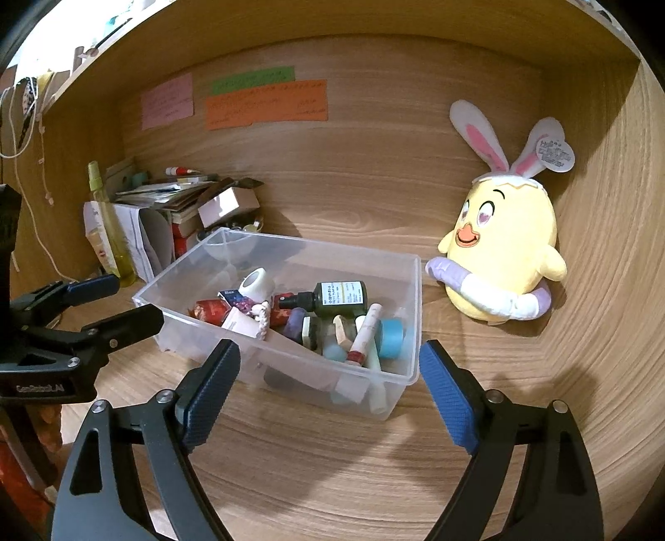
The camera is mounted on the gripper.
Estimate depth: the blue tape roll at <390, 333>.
about 225mm
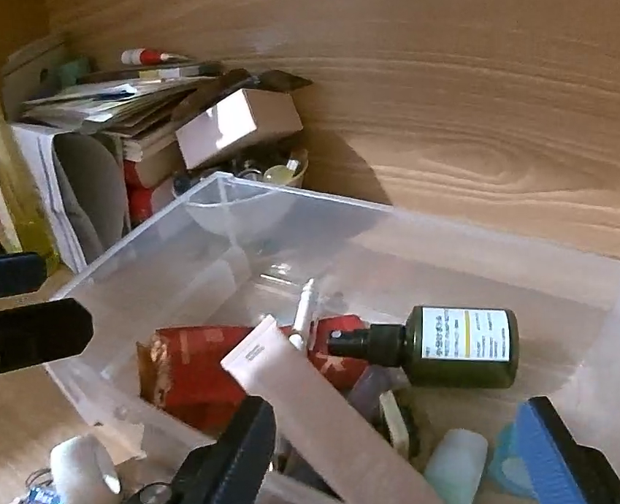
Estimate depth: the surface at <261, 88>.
about 325mm
